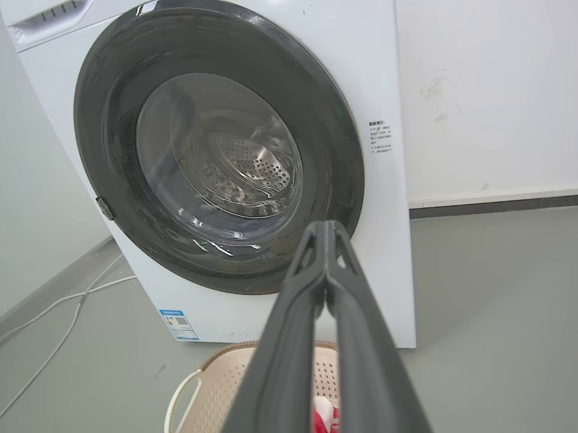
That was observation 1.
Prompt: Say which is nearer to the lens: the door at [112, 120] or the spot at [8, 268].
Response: the door at [112, 120]

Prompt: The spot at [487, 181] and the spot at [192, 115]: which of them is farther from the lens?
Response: the spot at [487, 181]

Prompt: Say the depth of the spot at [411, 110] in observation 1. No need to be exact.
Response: about 36 inches

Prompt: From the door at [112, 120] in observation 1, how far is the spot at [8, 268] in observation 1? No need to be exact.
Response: about 39 inches

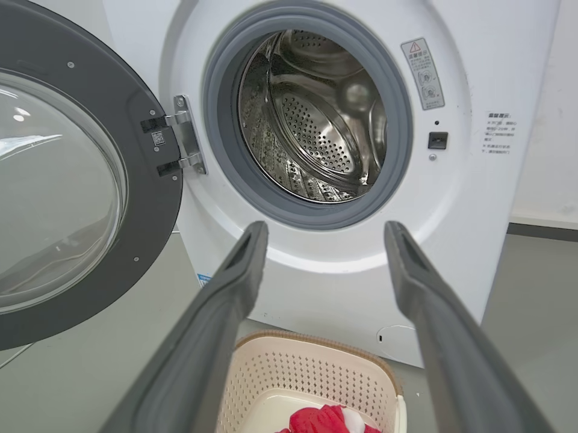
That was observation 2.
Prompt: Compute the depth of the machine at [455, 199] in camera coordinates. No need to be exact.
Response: about 15 inches

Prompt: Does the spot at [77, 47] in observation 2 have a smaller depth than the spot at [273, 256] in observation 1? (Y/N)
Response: Y

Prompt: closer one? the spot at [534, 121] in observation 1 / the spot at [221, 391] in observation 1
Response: the spot at [221, 391] in observation 1

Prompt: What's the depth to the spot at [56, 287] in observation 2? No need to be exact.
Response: about 18 inches

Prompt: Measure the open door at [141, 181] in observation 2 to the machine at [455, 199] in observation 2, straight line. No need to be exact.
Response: about 19 inches

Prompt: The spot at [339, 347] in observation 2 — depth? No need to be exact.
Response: about 20 inches

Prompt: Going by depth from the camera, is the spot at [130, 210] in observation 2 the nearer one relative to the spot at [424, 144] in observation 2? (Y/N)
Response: N

